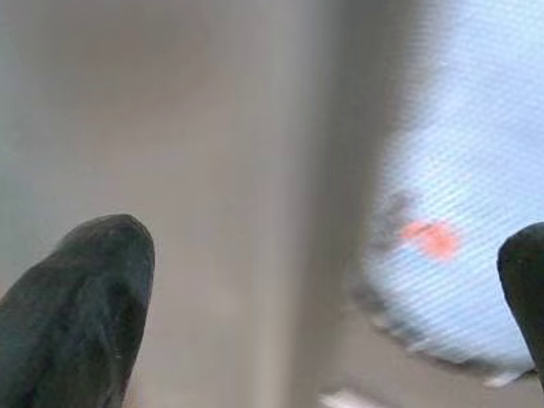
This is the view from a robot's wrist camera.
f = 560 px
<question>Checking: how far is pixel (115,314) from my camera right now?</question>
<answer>0.080 m</answer>
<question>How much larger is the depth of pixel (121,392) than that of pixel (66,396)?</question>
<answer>0.020 m</answer>
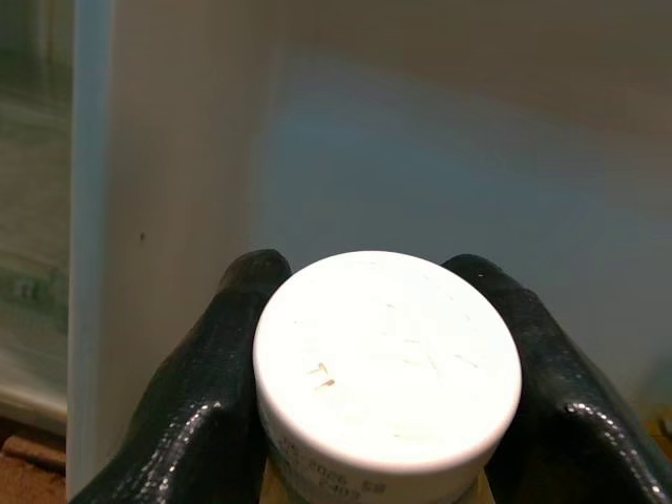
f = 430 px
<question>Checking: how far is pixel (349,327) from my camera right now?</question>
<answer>0.063 m</answer>
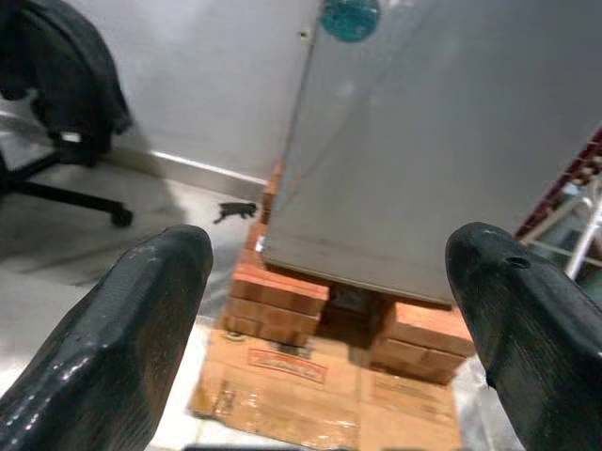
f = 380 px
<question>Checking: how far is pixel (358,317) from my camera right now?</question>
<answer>1.000 m</answer>
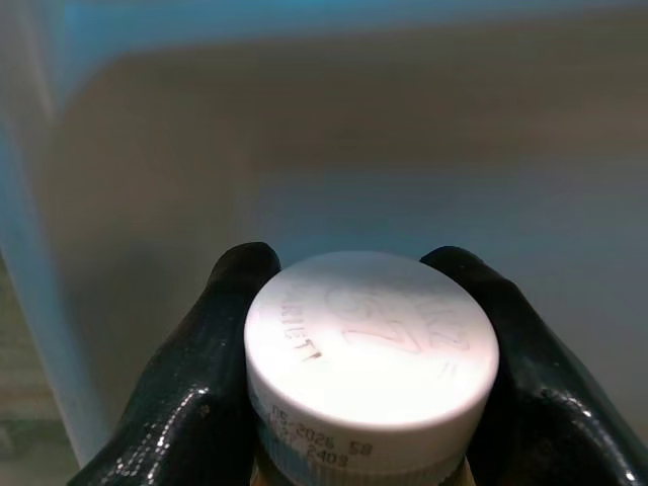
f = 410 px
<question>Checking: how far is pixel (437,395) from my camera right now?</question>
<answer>0.054 m</answer>
